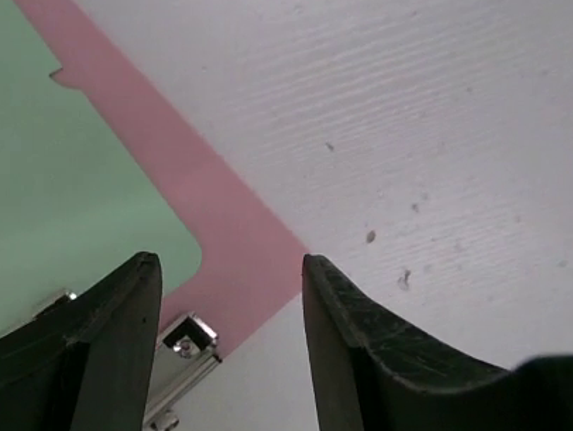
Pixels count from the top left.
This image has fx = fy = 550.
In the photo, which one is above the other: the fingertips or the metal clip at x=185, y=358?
the fingertips
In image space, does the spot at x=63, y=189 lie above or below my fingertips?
above
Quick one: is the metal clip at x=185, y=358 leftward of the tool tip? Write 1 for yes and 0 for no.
1
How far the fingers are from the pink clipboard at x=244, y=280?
4.2 in
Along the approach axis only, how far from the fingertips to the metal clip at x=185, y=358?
1.0 in
